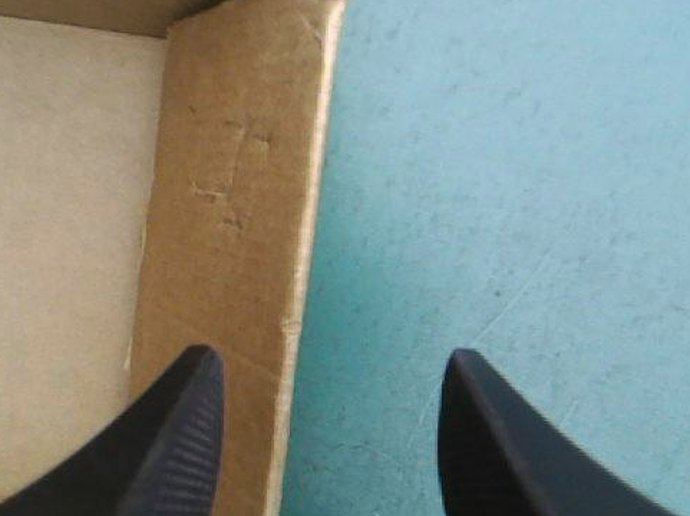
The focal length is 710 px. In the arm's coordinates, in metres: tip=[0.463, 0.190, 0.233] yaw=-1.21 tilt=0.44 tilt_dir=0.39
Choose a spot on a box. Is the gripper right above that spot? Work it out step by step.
Box: at (98, 83)
Going straight down, the gripper lands at: (330, 328)
Gap right in the image ~ -0.086 m
Gap up in the image ~ 0.087 m
Image right, in the arm's axes = (cos(yaw), sin(yaw)) = (cos(-1.21), sin(-1.21)) = (0.353, -0.936)
Image up, in the arm's axes = (-sin(yaw), cos(yaw)) = (0.936, 0.353)
Move = gap right * image right + gap up * image up = -0.086 * (0.353, -0.936) + 0.087 * (0.936, 0.353) = (0.051, 0.111) m
Goal = tip + move = (0.463, 0.190) + (0.051, 0.111) = (0.514, 0.301) m
Length of the move = sqrt(0.051**2 + 0.111**2) = 0.122 m
Lined up (within 0.02 m)? 0.122 >= 0.02, so no
